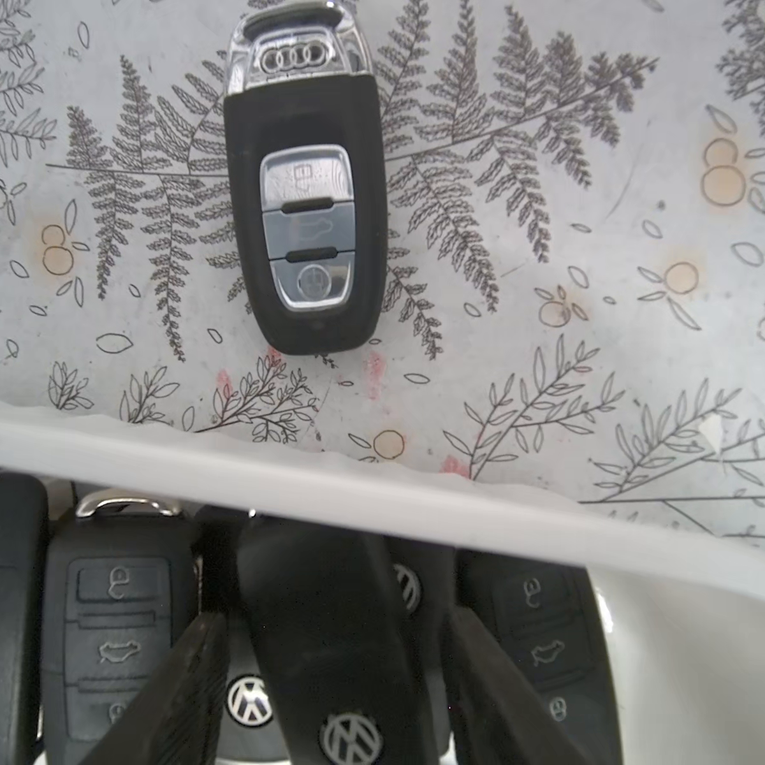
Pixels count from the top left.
In camera coordinates, the black VW key at (337, 669) has a depth of 0.084 m.
The side offset from the fingertips to the black VW key at (337, 669) works out to 0.002 m right.
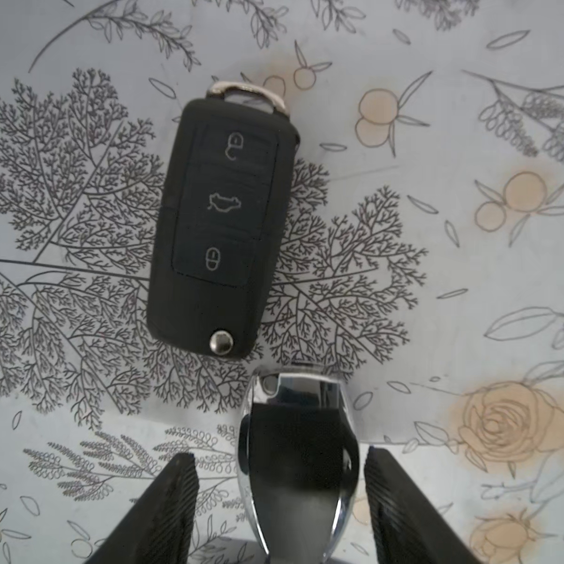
In camera coordinates, the chrome key at (301, 440) has a depth of 0.084 m.
The side offset from the fingertips to the chrome key at (301, 440) works out to 0.006 m right.
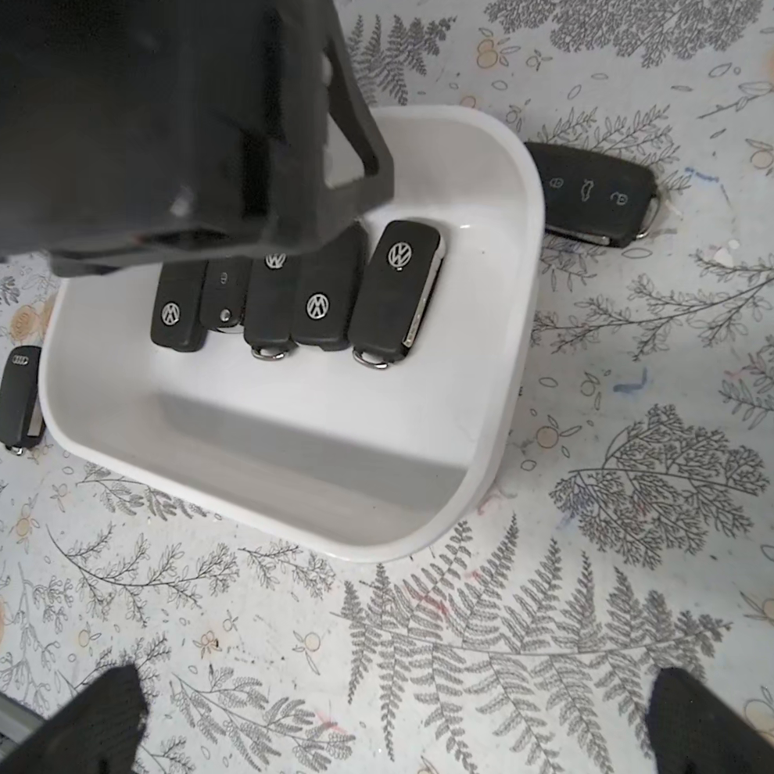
In camera coordinates, the grey fern-printed table cover at (708, 498) has a depth of 0.199 m.
The side offset from the fingertips to the grey fern-printed table cover at (708, 498) works out to 0.118 m right.
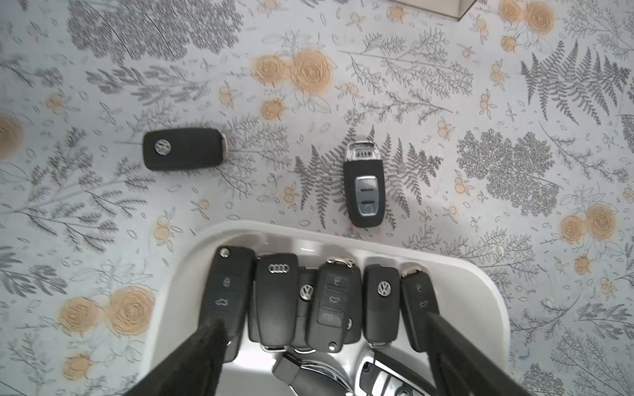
In camera coordinates, the black three-button flip car key has a depth of 0.193 m.
The side offset from the fingertips to the black-and-silver Audi fob at (365, 184) works out to 0.042 m right.
